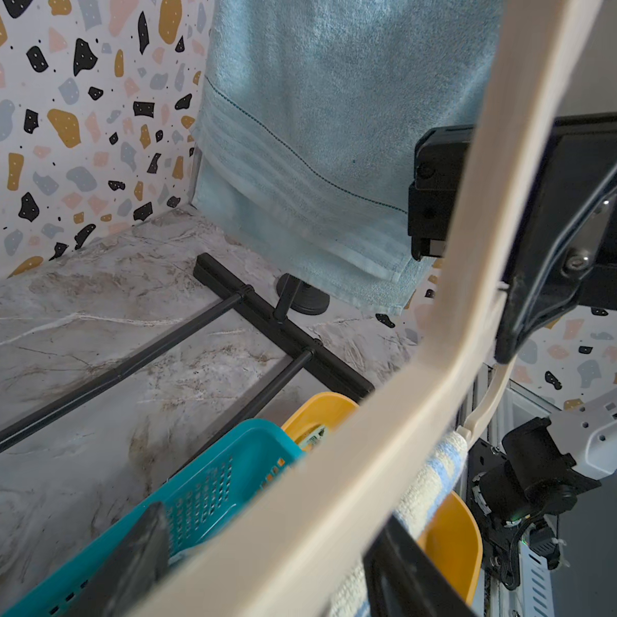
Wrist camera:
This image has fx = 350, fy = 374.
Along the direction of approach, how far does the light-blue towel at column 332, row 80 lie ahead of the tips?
approx. 11.8in
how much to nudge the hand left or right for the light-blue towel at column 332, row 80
right by 2.4in
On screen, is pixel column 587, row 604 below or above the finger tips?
below
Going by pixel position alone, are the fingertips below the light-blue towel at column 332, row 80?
yes
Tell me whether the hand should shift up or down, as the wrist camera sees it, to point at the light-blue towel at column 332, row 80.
up
